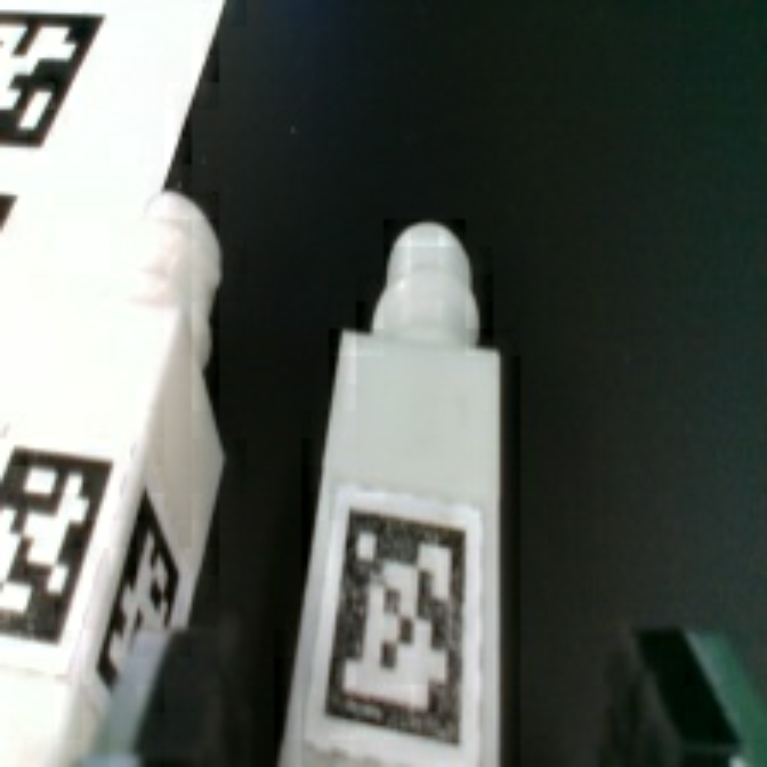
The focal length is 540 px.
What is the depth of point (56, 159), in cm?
17.5
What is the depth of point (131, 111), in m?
0.183
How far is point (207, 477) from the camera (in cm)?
11.9
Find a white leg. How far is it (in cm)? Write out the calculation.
Location: (419, 515)
Opposite edges: (318, 493), (499, 501)
Apparent size = √((499 - 318)² + (501 - 493)²) = 181 px
True size ≈ 3.0 cm
Distance from the camera = focal length · true size / apparent size = 540 · 3.0 / 181 = 9.0 cm
